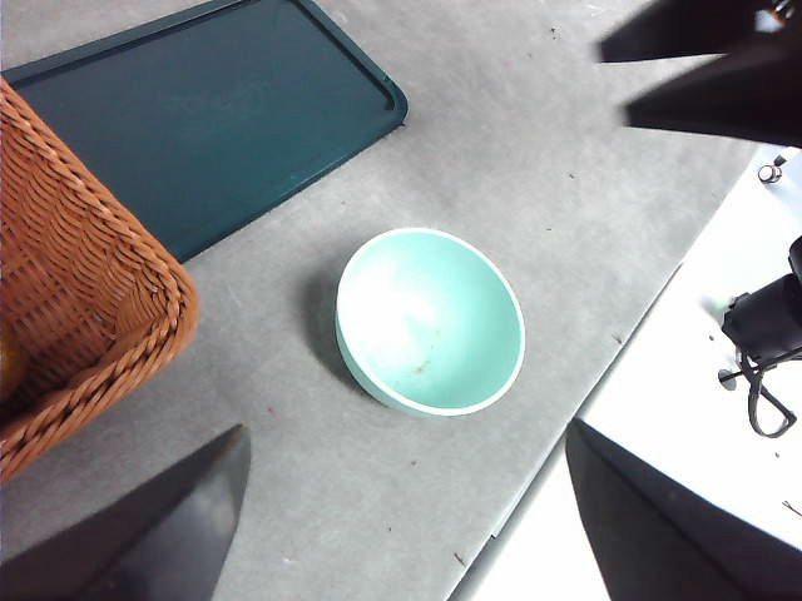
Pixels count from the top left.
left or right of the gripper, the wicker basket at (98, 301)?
Left

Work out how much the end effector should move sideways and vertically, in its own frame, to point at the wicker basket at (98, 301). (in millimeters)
Left: 168 mm; down: 36 mm

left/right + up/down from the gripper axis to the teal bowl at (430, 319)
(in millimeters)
Right: 13 mm; down: 83 mm

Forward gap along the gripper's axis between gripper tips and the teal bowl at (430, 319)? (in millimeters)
268 mm

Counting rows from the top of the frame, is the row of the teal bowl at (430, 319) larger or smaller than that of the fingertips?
Smaller

